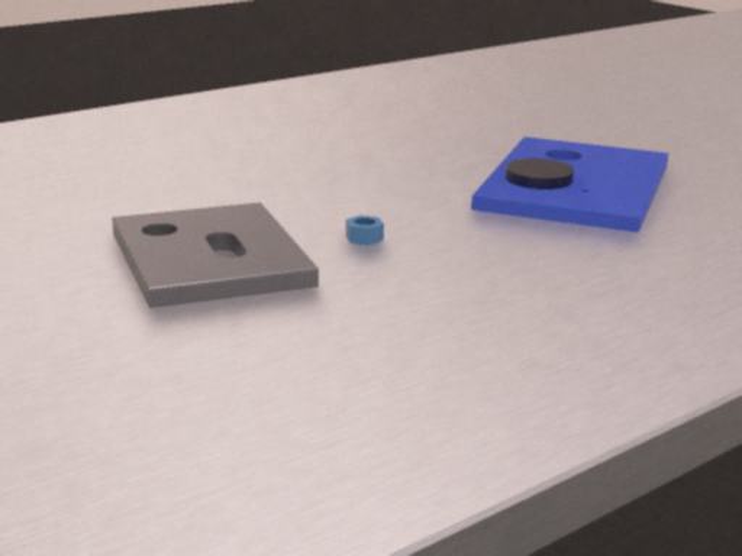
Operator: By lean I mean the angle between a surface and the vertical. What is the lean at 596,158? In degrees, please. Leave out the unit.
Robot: 90
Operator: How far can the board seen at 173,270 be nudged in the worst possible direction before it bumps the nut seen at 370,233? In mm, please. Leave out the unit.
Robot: 36
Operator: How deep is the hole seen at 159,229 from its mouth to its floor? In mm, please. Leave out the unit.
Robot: 7
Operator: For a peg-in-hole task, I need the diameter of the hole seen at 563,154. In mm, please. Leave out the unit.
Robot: 24
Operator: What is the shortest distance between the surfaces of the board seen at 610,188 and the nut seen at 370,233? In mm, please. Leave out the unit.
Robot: 71
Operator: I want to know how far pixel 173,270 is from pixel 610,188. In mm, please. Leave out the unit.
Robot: 285
